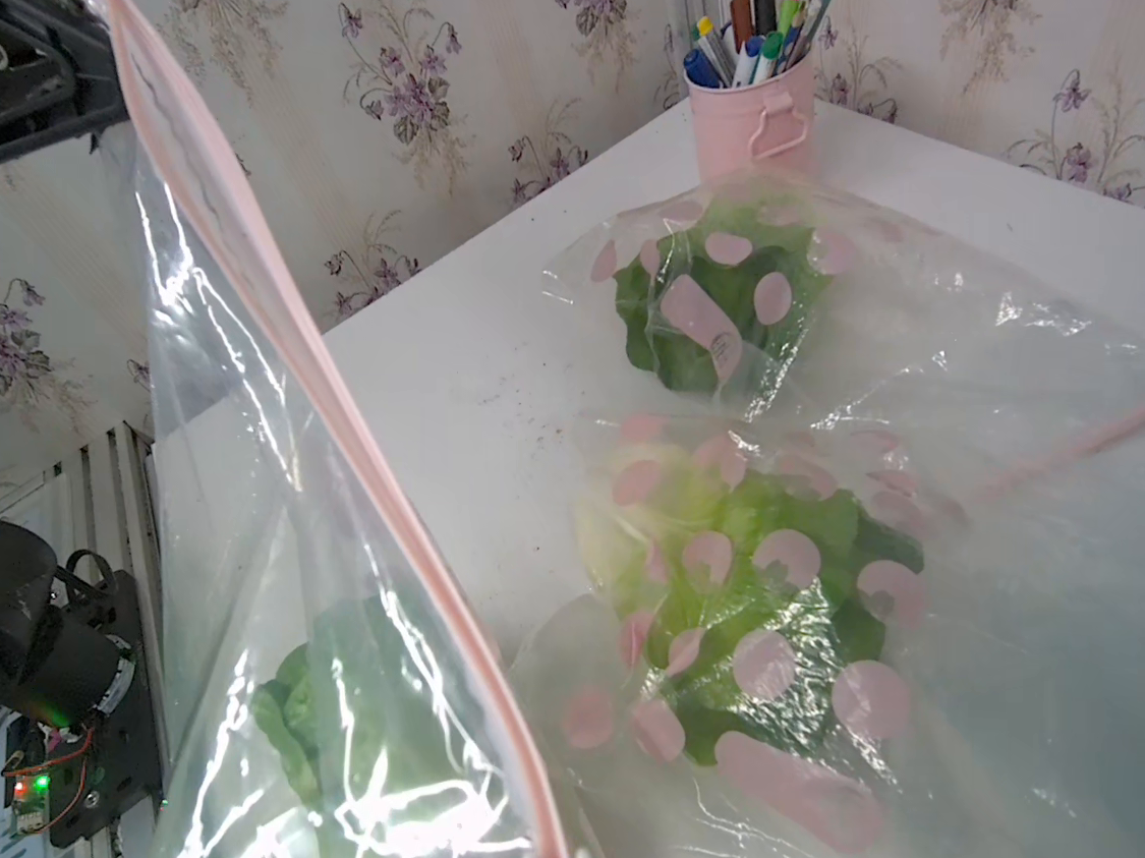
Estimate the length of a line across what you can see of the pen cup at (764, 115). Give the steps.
Physical size ~ 8.6 cm
Opposite edges: (692, 121), (813, 112)
Size in pixels = sqrt((813 - 692)**2 + (121 - 112)**2) = 121 px
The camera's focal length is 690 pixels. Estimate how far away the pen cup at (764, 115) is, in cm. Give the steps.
Depth = focal length * physical size / size in pixels = 690 * 8.6 / 121 = 49.0 cm
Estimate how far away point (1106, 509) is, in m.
0.354
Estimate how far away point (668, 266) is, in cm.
40.1
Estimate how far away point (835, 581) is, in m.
0.271
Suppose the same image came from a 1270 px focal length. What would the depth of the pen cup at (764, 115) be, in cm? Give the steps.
Depth = focal length * physical size / size in pixels = 1270 * 8.6 / 121 = 90.3 cm
